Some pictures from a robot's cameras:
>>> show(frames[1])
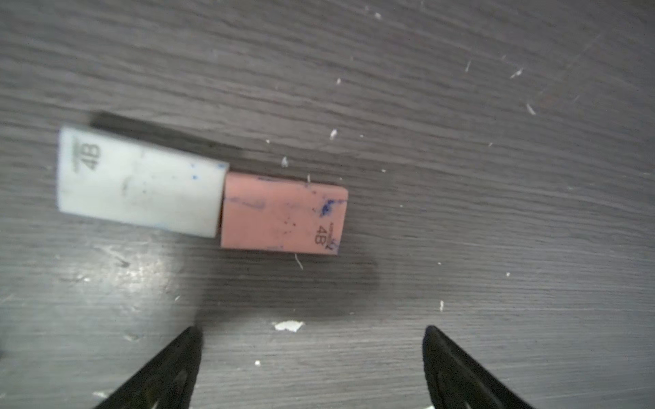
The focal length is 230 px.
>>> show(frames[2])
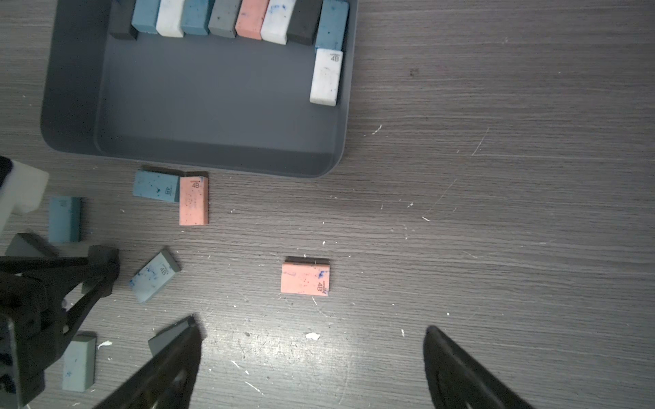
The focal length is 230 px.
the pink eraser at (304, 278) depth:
20.8cm
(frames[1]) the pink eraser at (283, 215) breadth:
2.5cm
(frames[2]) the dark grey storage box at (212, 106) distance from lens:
23.2cm
